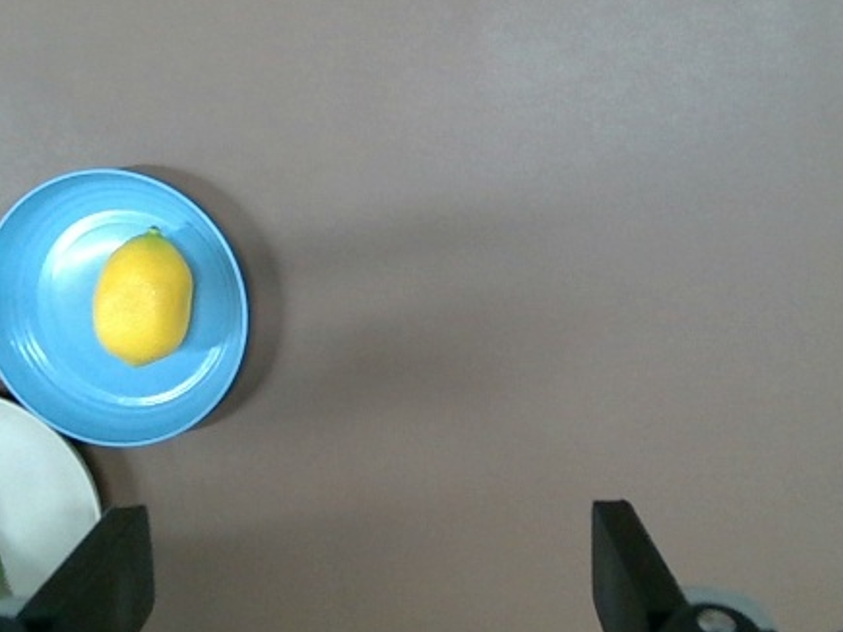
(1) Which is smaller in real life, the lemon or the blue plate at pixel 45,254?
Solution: the lemon
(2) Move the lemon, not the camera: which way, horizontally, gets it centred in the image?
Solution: right
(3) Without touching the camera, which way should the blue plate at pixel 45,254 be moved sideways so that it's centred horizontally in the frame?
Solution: right
